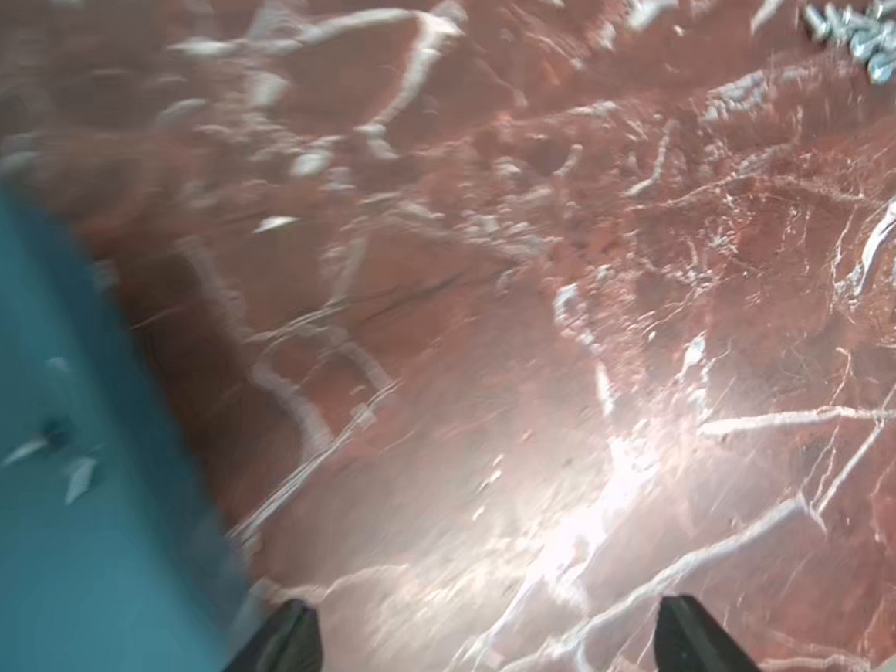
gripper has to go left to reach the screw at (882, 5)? No
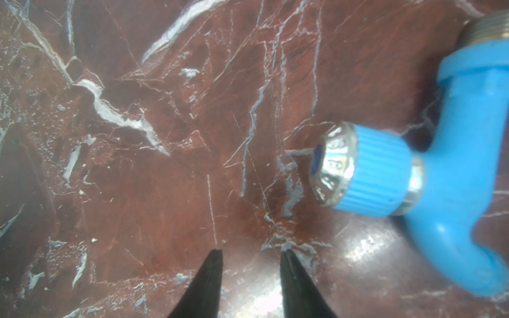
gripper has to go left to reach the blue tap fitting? No
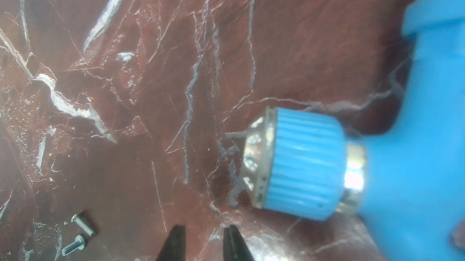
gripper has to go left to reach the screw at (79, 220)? Yes
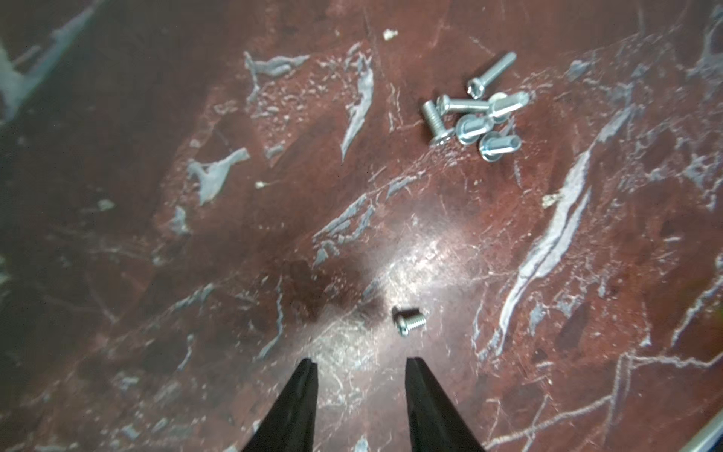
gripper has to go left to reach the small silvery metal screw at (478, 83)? No
